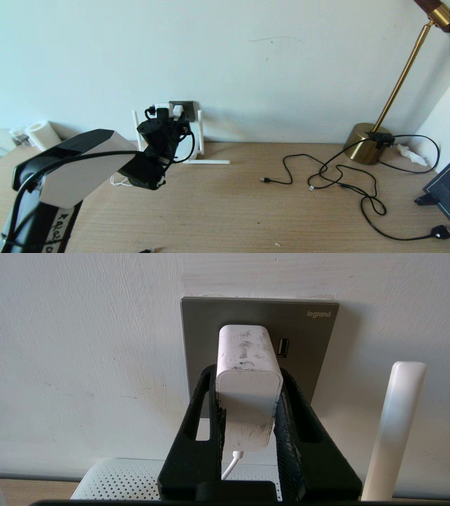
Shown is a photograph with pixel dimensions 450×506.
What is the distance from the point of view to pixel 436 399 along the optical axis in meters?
0.165

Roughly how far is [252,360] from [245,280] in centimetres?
5.5

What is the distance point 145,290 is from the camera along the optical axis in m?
0.135

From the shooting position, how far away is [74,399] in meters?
0.187

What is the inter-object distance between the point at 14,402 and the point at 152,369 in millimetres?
133

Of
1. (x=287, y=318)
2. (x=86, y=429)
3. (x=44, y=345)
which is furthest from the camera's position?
(x=86, y=429)

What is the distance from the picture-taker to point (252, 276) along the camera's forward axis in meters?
0.127

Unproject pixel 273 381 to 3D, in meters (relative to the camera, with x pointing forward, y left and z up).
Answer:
(0.098, -0.021, 0.000)

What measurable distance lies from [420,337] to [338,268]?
0.072 metres

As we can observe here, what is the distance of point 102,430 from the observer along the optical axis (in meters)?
0.206

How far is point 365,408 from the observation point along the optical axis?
0.174 meters

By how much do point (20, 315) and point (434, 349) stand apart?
0.887ft

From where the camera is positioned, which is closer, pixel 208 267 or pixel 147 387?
pixel 208 267

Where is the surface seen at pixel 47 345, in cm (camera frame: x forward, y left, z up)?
(16.2, 12.7, 2.6)

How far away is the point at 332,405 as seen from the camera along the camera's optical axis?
175mm

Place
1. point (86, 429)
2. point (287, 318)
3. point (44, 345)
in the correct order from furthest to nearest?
point (86, 429) → point (44, 345) → point (287, 318)

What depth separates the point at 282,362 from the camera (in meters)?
0.139

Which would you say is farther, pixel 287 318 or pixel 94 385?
pixel 94 385

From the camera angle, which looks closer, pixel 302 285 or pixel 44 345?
pixel 302 285

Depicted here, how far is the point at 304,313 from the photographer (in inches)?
4.85

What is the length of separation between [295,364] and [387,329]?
2.41 inches

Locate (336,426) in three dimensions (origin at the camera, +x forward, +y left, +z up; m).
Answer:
(0.187, -0.092, -0.037)

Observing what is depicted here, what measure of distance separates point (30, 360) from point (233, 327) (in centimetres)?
15.7
